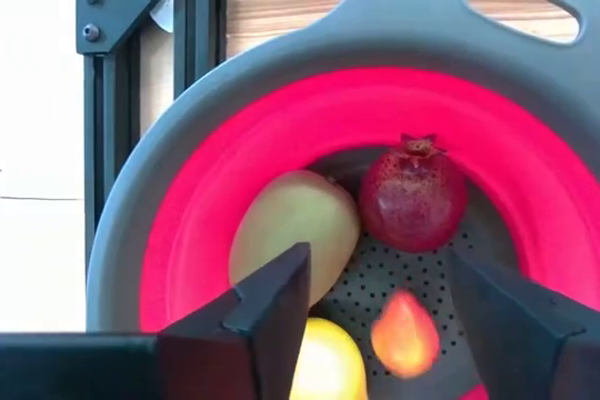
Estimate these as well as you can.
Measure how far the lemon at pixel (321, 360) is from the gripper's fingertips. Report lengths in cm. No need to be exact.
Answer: 8 cm
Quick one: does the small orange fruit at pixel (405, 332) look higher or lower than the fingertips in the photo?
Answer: lower
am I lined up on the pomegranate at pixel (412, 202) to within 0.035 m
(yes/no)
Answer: yes
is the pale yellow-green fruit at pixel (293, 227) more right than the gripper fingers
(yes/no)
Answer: no
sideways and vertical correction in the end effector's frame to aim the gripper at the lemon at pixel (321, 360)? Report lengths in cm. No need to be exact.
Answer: left 2 cm, then down 7 cm
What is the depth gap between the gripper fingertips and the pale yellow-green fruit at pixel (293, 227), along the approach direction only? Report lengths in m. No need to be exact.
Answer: 0.05 m
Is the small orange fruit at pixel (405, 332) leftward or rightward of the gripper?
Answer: right
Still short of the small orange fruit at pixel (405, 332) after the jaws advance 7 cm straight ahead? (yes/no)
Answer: no
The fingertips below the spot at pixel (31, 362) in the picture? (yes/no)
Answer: no
